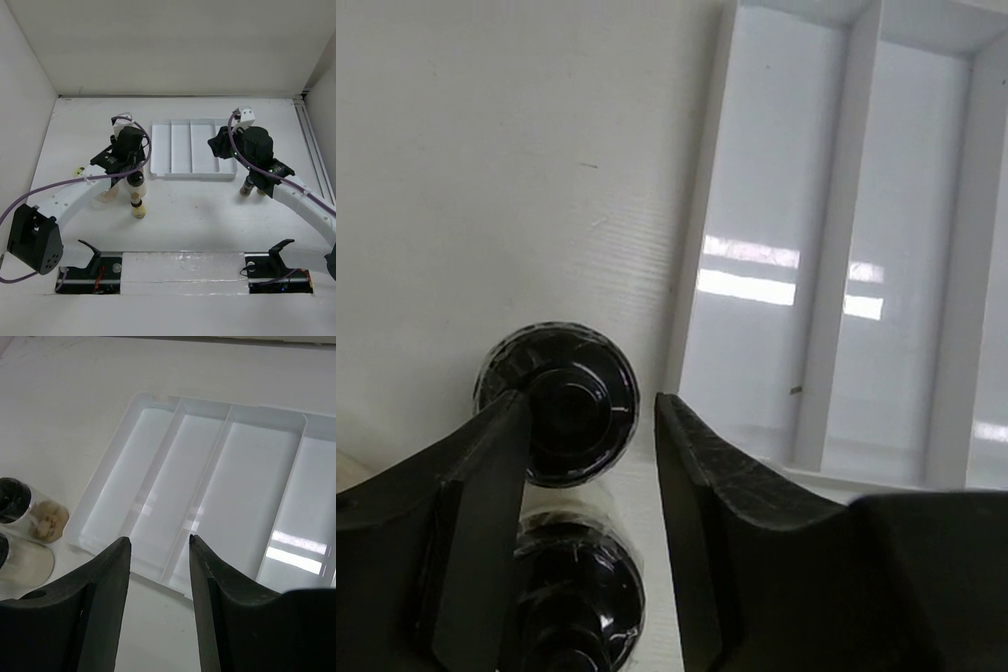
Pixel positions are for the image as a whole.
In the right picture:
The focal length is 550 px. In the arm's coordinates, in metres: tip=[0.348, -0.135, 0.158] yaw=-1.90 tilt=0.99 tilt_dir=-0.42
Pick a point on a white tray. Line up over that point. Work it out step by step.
White tray: pixel (697, 265)
Spot straight below the gripper: (581, 402)
Offset right in the picture ≈ 0.066 m
Offset up in the picture ≈ 0.069 m
Picture right, in the arm's axes = (cos(yaw), sin(yaw)) = (cos(-1.90), sin(-1.90)) = (-0.323, -0.946)
Picture up, in the arm's axes = (-sin(yaw), cos(yaw)) = (0.946, -0.323)
Move = offset right * picture right + offset up * picture up = 0.066 * (-0.323, -0.946) + 0.069 * (0.946, -0.323) = (0.044, -0.085) m
Target = tip + move = (0.348, -0.135) + (0.044, -0.085) = (0.392, -0.220) m
Length of the move = sqrt(0.044^2 + (-0.085)^2) = 0.096 m
Already lined up (within 0.02 m)? 0.096 >= 0.02, so no
